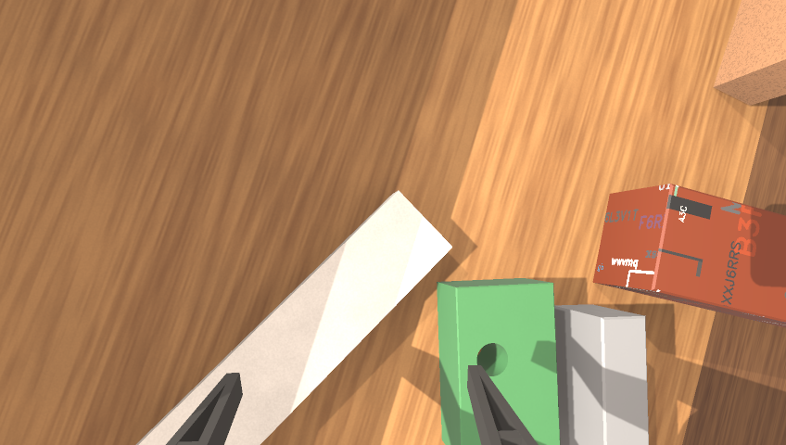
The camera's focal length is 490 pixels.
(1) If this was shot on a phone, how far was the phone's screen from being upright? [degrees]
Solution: 80°
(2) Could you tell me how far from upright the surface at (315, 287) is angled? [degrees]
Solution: 90°
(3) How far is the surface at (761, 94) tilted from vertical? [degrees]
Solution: 0°
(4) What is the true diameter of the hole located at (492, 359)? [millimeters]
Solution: 13 mm
